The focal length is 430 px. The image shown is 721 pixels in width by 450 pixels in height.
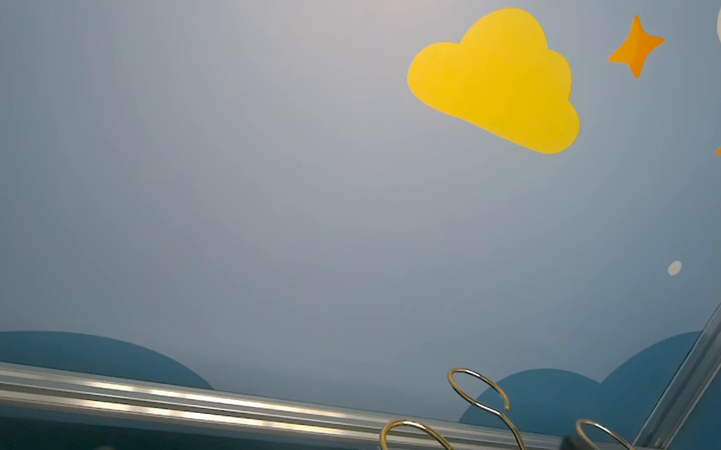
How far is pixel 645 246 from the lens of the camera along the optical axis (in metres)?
0.693

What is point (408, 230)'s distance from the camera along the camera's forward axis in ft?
1.854

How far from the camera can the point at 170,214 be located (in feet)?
1.561

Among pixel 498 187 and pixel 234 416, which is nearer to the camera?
pixel 234 416

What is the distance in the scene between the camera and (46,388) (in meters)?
0.463

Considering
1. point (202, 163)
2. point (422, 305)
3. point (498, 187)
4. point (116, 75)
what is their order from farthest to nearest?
point (422, 305) → point (498, 187) → point (202, 163) → point (116, 75)

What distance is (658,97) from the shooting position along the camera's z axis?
597mm

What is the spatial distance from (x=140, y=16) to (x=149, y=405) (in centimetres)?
40.3

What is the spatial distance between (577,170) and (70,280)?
650 millimetres

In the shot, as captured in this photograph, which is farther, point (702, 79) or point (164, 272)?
point (702, 79)

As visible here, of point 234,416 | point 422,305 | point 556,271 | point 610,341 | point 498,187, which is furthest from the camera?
point 610,341

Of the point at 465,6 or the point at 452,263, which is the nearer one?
the point at 465,6

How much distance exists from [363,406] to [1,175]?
0.533 meters

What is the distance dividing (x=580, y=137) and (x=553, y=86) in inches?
3.24

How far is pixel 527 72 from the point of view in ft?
1.737

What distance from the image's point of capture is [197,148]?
0.458 meters

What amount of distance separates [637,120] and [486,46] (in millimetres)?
253

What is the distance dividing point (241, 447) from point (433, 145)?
17.19 inches

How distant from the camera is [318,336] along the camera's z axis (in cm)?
58.8

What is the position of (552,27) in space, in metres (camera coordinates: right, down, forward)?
(0.223, -0.216, 0.518)

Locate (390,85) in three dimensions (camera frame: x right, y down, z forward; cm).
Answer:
(3.2, -14.6, 48.9)

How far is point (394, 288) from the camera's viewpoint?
59.2 cm

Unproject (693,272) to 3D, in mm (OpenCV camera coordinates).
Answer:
(542, 71, 745)
